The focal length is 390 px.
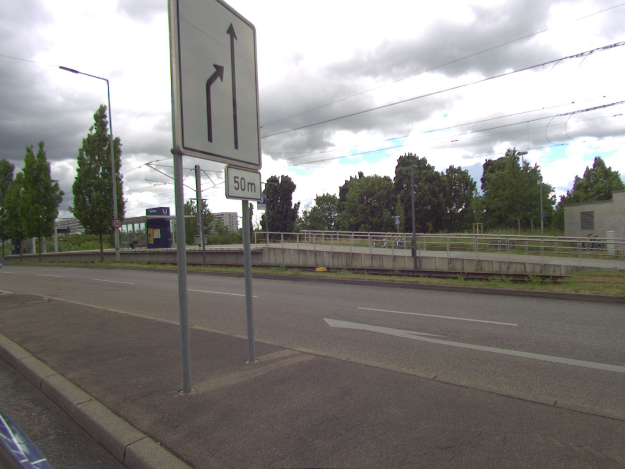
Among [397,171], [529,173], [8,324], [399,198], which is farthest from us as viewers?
[397,171]

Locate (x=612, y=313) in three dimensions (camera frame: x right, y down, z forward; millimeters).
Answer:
(5331, 1366, 6877)

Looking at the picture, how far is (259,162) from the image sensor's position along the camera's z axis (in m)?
4.27

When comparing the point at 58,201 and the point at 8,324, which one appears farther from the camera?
the point at 58,201

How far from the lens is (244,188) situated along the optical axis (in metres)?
4.16

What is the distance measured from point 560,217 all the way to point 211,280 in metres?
33.3

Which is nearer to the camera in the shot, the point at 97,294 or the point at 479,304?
the point at 479,304

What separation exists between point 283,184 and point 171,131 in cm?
5467

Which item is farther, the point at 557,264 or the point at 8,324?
the point at 557,264

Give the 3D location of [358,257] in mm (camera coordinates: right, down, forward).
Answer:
(2352, 1133, 19897)

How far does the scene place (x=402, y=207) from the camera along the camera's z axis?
44468mm

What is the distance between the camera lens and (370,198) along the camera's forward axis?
4685cm

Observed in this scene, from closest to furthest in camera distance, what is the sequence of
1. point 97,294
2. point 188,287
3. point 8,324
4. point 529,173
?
point 8,324
point 97,294
point 188,287
point 529,173

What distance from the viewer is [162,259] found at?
31322 mm

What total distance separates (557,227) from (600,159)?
11243mm

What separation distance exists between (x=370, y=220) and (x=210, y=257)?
2062cm

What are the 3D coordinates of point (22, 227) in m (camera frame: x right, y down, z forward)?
(-26.03, -0.61, 35.32)

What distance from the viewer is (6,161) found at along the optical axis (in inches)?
1577

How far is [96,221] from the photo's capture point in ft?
82.9

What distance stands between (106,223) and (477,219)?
98.3 feet

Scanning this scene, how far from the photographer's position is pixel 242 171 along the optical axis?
4279mm

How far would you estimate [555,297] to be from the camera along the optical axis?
8758 mm

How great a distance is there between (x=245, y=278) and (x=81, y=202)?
53.6 ft
